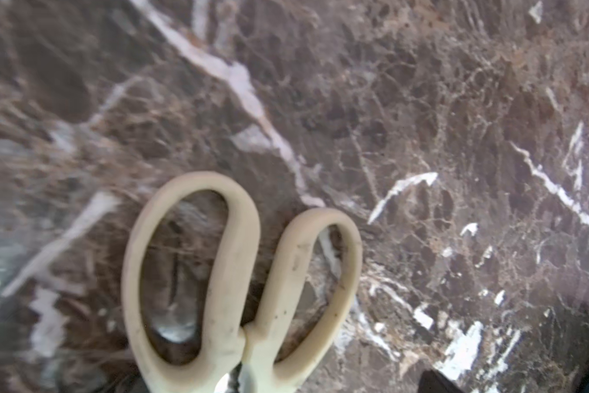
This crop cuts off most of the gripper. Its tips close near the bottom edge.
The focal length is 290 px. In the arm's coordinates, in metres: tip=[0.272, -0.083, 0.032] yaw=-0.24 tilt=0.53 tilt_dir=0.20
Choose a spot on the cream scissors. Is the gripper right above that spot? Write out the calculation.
Cream scissors: pixel (230, 335)
Going straight down, the gripper lands at: (263, 358)
Offset right in the picture: about -0.013 m
Offset up in the picture: about 0.013 m
Picture right, in the arm's axes = (cos(yaw), sin(yaw)) = (cos(-0.24), sin(-0.24)) = (0.971, -0.238)
Picture up, in the arm's axes = (-sin(yaw), cos(yaw)) = (0.238, 0.971)
Move = offset right * picture right + offset up * picture up = -0.013 * (0.971, -0.238) + 0.013 * (0.238, 0.971) = (-0.010, 0.016) m
Target = tip + move = (0.272, -0.083) + (-0.010, 0.016) = (0.262, -0.067) m
Length of the move = sqrt((-0.010)^2 + 0.016^2) = 0.019 m
Lined up (within 0.02 m)? 0.019 < 0.02, so yes
